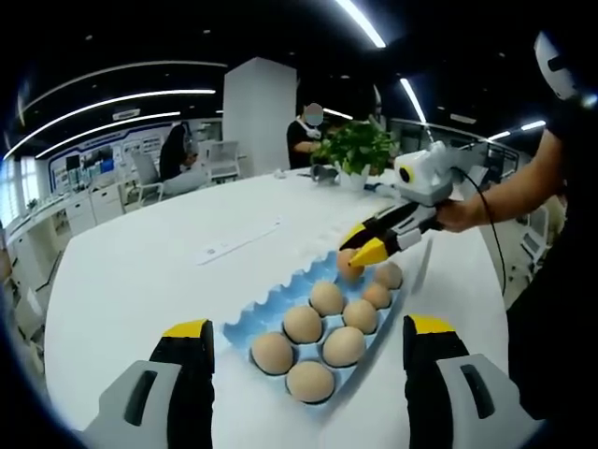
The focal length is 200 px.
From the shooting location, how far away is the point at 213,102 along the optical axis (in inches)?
146.32

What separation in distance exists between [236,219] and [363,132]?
633 mm

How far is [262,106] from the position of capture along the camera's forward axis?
9.518 ft

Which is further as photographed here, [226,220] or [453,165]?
[226,220]

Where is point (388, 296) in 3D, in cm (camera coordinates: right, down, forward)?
(10.8, 8.8, 23.0)

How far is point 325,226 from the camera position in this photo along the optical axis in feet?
1.708

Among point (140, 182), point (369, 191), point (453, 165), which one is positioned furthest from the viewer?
point (140, 182)

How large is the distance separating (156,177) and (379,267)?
7.903 ft

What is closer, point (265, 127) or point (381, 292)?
point (381, 292)

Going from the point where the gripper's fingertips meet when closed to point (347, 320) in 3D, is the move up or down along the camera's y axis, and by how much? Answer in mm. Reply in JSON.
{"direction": "down", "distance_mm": 51}

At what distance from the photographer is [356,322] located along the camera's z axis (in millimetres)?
190

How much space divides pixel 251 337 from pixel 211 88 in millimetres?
5021

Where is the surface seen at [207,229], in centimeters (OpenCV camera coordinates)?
(-26.0, 0.4, 48.8)

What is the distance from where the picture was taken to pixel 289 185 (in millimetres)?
936

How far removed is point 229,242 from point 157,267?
17.8 centimetres

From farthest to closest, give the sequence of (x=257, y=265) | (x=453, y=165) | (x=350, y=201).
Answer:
(x=350, y=201) → (x=257, y=265) → (x=453, y=165)

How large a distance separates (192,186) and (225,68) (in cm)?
304.4

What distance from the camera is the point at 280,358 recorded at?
0.512ft

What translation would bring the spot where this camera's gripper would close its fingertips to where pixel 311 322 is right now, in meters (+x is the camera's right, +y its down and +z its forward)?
(0.010, 0.049, 0.068)

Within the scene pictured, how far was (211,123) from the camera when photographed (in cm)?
396.9

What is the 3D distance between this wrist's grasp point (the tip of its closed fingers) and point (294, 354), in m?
0.090

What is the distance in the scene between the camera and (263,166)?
129.52 inches

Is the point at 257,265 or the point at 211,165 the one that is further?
the point at 211,165

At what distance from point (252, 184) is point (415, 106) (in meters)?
4.623

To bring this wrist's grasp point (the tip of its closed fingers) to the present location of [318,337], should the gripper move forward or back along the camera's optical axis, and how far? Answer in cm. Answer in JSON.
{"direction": "forward", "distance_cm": 6.4}

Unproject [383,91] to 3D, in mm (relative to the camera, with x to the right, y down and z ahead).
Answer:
(1848, -3208, 3561)

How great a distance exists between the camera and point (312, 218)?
22.47 inches
